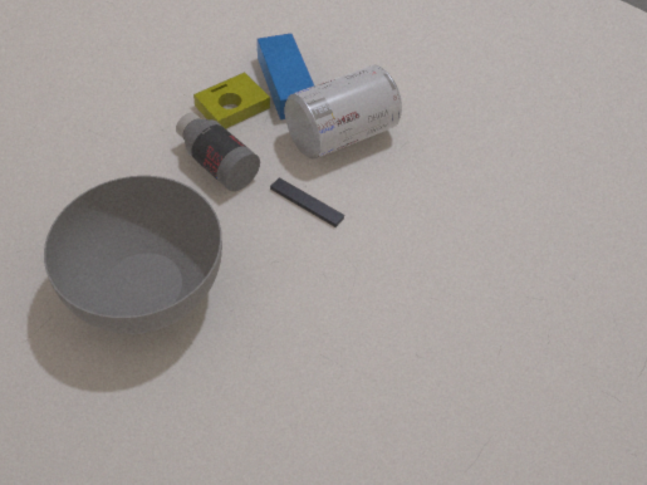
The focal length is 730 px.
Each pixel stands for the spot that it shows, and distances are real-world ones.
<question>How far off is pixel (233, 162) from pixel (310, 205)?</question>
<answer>9.2 cm.</answer>
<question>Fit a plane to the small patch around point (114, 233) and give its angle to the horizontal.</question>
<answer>45 degrees.</answer>
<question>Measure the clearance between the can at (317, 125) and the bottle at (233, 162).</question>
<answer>5.5 cm.</answer>
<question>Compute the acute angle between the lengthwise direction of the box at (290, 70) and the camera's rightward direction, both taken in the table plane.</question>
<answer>74 degrees.</answer>
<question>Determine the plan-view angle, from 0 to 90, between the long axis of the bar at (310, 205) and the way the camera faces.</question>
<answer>59 degrees.</answer>
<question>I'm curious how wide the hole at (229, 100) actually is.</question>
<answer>2.7 cm.</answer>
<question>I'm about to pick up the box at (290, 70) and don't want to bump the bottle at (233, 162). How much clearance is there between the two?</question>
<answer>7.5 cm.</answer>
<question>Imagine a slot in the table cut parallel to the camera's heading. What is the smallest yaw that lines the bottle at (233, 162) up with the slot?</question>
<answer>48 degrees.</answer>
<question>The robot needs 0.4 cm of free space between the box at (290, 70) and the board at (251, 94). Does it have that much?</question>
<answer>Yes.</answer>
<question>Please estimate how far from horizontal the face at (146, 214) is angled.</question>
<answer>55 degrees.</answer>
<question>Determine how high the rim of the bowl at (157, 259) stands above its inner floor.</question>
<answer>6.9 cm.</answer>
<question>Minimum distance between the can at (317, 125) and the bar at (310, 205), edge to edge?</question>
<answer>3.9 cm.</answer>
